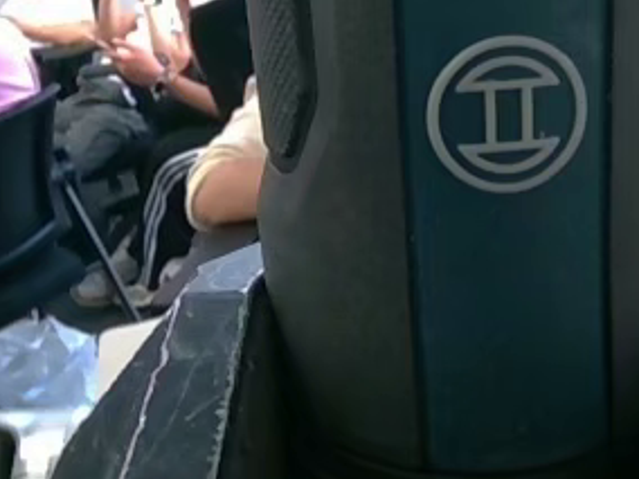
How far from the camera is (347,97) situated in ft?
0.21

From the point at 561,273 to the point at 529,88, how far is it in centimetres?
1.4

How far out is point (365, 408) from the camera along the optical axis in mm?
73

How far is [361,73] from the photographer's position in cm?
6.3

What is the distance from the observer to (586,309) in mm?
67

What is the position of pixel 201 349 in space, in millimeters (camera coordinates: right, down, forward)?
(-9, 9, 71)

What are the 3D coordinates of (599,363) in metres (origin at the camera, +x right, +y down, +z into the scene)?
(0.022, 0.010, 0.069)

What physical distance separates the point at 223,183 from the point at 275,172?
1071 millimetres

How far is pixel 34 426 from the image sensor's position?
1.255 ft

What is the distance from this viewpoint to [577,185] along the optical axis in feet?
0.21

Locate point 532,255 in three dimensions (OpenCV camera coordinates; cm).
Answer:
(1.6, 0.1, 6.5)

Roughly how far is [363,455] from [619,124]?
3.4cm

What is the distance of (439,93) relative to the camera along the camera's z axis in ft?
0.20

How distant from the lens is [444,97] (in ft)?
0.20

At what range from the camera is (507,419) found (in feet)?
0.23
